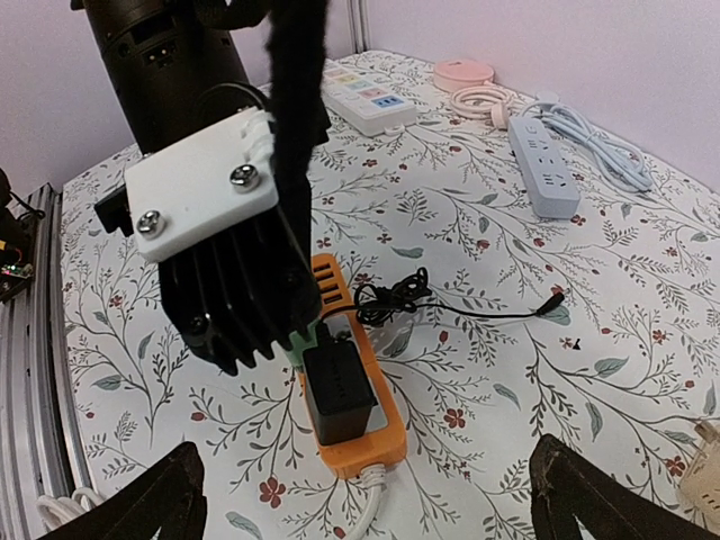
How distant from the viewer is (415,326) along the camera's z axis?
277 millimetres

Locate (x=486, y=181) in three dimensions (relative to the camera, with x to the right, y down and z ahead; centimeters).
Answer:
(13.3, -9.2, 38.8)

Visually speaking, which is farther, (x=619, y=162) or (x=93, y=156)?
(x=93, y=156)

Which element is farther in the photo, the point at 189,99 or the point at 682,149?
the point at 682,149

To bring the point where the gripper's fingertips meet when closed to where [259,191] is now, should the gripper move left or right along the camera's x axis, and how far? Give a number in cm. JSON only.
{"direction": "left", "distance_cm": 2.4}

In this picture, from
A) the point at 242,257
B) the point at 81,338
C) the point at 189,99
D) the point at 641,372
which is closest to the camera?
the point at 242,257

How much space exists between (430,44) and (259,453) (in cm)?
72.1

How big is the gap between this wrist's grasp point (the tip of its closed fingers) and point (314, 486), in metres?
0.139

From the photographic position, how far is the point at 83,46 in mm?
460

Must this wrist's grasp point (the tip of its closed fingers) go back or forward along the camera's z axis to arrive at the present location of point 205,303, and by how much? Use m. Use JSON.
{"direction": "back", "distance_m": 0.018}

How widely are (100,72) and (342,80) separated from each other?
1.429 ft

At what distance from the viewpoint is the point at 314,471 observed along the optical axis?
8.30 inches

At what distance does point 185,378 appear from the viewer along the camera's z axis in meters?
0.263

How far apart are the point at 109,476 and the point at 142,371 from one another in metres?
0.090

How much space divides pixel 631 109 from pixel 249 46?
0.681 metres

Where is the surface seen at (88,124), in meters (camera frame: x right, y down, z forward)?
(-0.500, -0.263, 0.546)

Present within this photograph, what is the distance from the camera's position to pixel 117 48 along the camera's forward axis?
11.2cm

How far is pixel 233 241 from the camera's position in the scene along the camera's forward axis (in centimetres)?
8.2

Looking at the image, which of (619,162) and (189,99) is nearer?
(189,99)

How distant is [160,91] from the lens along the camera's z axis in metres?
0.121

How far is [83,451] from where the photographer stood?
0.722ft

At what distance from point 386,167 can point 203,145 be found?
342 mm

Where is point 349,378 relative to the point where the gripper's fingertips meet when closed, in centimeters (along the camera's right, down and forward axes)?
(-0.7, -0.3, 7.5)

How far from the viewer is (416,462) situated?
20.9 centimetres

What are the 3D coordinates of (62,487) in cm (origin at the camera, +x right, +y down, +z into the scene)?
(-23.3, 17.1, 20.1)

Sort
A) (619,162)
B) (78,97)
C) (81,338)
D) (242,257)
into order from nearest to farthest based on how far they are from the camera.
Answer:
1. (242,257)
2. (81,338)
3. (619,162)
4. (78,97)

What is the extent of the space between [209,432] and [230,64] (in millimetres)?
223
